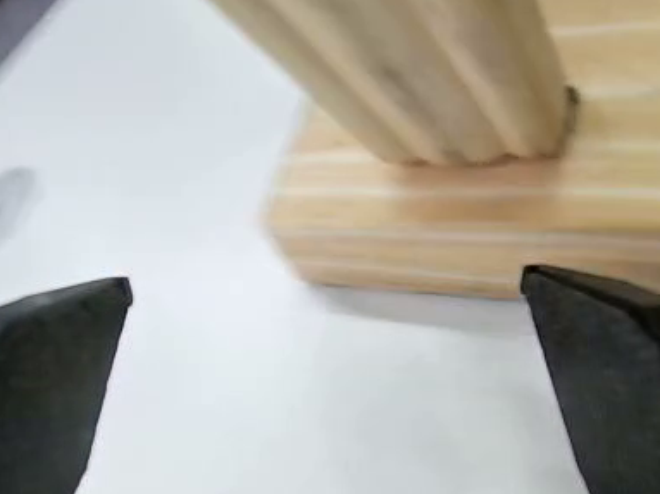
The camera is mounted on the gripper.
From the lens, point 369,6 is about 9 centimetres away.
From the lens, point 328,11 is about 9 centimetres away.
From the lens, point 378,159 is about 15 centimetres away.
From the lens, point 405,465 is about 12 centimetres away.
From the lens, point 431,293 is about 15 centimetres away.
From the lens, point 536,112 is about 12 centimetres away.
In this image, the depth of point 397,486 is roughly 12 centimetres.
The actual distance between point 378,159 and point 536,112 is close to 4 centimetres.
